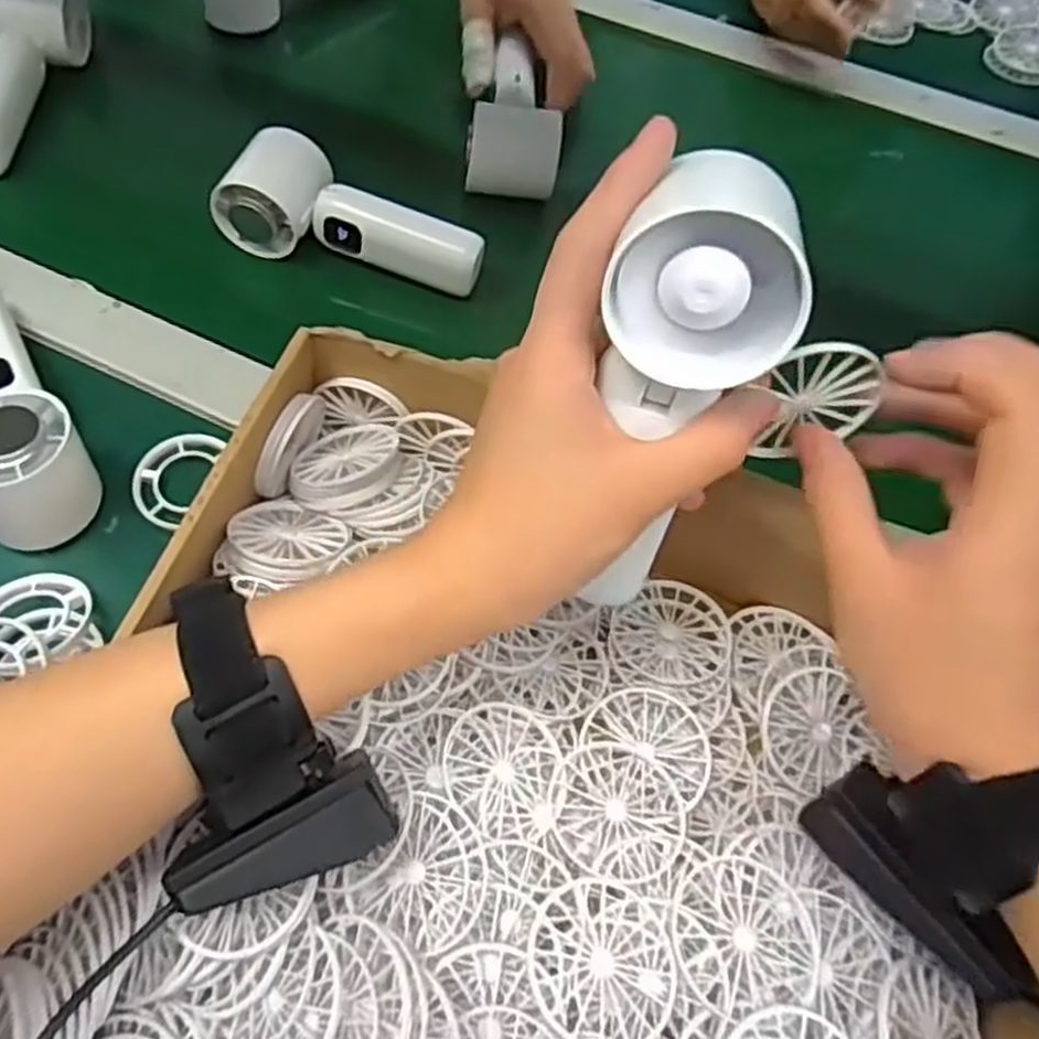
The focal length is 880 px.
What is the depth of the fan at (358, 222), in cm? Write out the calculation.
Edge pixels: (231, 164), (465, 298)
Physical size ≈ 15.8 cm
Size in the image = √((465 - 231)² + (298 - 164)²) = 270 px
Distance from the camera = focal length × physical size / size in the image = 880 × 15.8 / 270 = 51.5 cm
